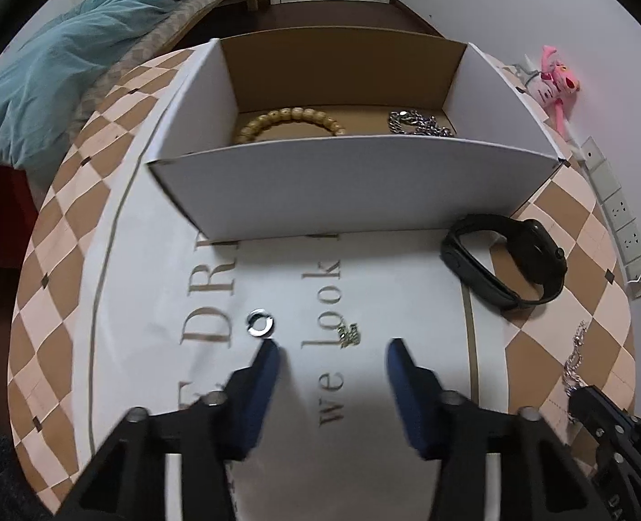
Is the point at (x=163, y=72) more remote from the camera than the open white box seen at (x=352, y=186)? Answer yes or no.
yes
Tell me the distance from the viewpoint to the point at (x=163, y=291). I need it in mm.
~140mm
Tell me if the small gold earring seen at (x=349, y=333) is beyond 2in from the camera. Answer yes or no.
yes
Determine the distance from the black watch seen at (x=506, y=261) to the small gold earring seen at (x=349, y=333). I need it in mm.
~107mm
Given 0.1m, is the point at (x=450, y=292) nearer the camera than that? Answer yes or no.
no
